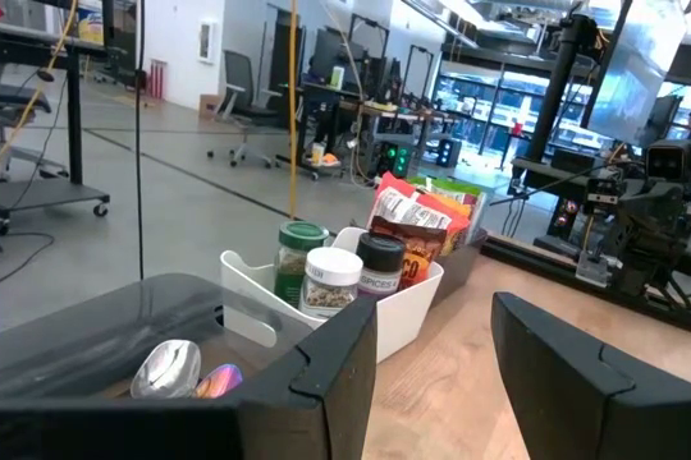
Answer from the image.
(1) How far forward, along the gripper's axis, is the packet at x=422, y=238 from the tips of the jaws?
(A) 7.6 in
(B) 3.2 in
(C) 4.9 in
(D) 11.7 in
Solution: D
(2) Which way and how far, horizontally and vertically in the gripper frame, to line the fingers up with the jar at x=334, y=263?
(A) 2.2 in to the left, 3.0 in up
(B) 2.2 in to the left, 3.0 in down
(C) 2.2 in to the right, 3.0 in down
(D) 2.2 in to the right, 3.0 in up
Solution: B
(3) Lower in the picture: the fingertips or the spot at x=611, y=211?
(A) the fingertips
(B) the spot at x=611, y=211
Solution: A
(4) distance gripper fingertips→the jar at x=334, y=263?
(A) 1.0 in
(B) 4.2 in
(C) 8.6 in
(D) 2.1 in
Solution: C
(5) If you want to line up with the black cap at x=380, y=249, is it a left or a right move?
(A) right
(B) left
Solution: B
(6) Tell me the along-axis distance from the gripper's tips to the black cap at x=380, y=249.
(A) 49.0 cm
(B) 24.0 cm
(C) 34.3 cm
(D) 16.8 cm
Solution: B
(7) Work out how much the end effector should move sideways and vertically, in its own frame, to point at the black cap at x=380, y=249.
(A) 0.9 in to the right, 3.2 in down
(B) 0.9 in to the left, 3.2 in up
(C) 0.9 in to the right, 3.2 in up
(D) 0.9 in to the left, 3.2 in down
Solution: D
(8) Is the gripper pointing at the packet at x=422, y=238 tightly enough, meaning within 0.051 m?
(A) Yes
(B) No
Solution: B
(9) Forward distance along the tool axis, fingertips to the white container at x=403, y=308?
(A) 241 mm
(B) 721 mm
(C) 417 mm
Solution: A
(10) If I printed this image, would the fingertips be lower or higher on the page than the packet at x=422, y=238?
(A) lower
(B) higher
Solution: A
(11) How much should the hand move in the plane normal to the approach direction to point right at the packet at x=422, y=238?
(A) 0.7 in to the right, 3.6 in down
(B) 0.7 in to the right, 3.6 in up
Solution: A
